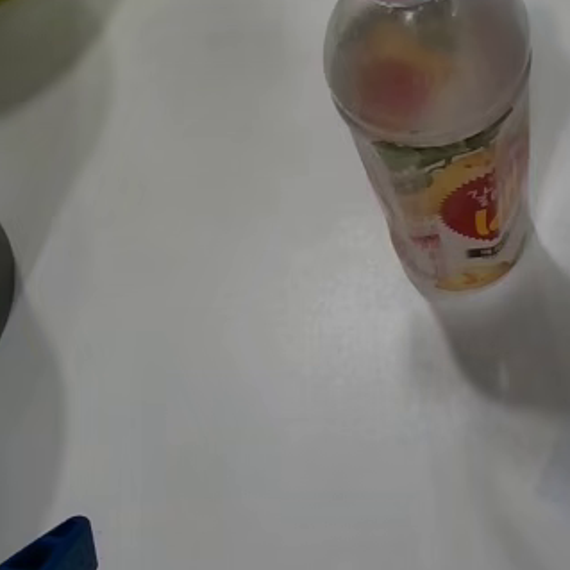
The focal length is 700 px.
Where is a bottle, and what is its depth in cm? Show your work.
Location: (429, 67)
Opposite edges: (326, 64), (529, 64)
Apparent size = 529 − 326 = 203 px
Physical size ≈ 6.4 cm
Distance = focal length × physical size / apparent size = 700 × 6.4 / 203 = 22.1 cm
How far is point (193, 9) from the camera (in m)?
0.447
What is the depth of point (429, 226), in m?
0.286
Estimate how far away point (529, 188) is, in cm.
36.3
